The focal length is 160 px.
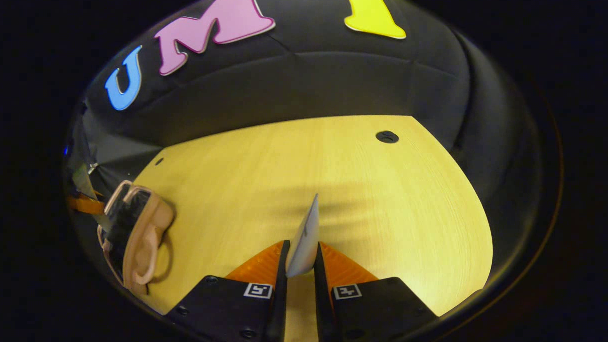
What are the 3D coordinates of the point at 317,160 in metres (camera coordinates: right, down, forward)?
(0.025, -0.023, 0.303)

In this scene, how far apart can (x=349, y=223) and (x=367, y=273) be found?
0.12 m

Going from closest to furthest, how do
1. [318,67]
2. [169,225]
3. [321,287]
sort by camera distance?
1. [321,287]
2. [169,225]
3. [318,67]

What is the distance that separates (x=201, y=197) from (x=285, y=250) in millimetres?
262

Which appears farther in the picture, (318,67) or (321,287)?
(318,67)

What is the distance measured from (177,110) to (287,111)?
0.39m

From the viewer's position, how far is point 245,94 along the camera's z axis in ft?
1.21

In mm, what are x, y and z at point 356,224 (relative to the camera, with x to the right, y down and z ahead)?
(69, 79, 190)

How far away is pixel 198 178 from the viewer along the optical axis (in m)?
0.34

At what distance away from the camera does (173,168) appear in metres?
0.41

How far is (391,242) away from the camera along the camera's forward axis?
0.16 m

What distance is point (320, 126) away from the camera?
403mm

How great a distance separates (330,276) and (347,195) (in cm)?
16.1

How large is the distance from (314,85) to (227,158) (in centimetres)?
30.5

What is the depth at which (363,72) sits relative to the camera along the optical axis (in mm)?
298

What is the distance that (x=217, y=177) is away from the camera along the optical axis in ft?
1.06

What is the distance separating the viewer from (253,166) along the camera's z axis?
32.6cm

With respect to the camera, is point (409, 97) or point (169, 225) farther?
point (409, 97)

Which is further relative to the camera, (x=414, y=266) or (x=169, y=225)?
(x=169, y=225)

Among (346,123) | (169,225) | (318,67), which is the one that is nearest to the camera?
(169,225)

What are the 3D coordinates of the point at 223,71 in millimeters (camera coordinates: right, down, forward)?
(-202, -294, 290)

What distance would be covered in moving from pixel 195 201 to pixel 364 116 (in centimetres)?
49.6

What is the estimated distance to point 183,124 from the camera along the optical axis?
17.45 inches
